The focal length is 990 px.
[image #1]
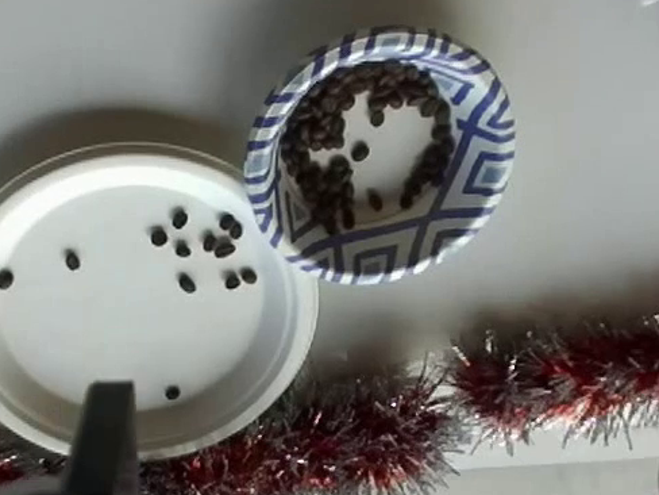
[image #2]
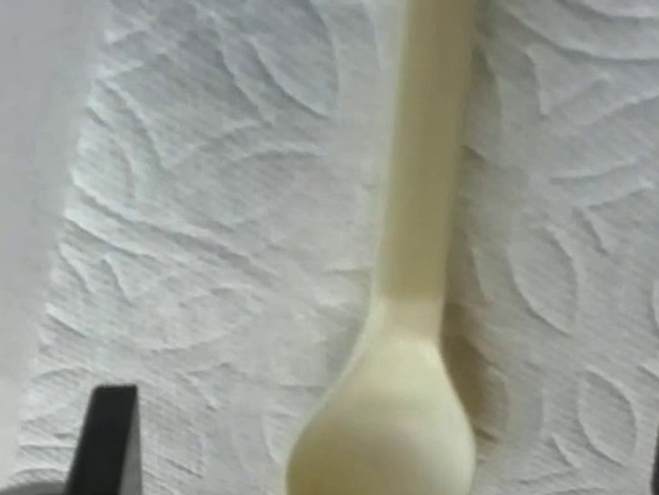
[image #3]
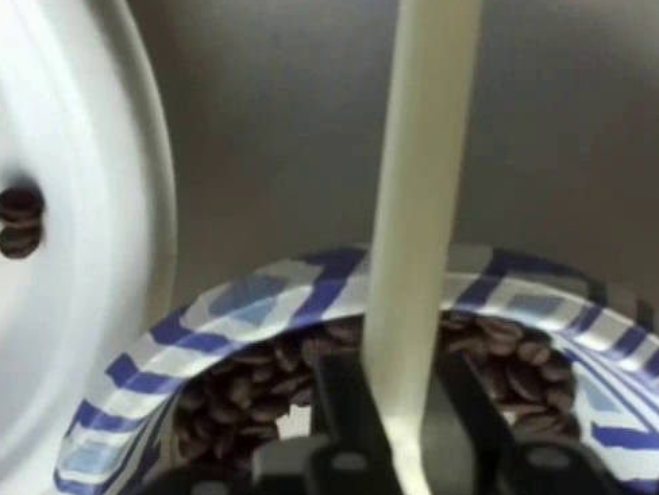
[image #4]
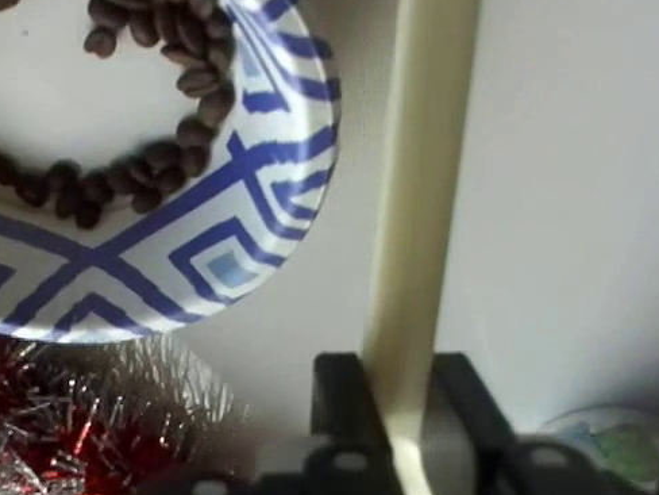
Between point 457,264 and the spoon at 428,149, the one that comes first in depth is the spoon at 428,149.
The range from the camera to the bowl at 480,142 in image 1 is 22.5 inches.
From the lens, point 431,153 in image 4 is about 5.8 inches away.
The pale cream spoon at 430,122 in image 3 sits 5.8 inches from the camera.
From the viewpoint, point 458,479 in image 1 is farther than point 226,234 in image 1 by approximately 5.2 inches.
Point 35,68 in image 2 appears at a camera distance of 5.9 inches.
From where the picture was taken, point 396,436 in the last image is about 6.5 inches away.
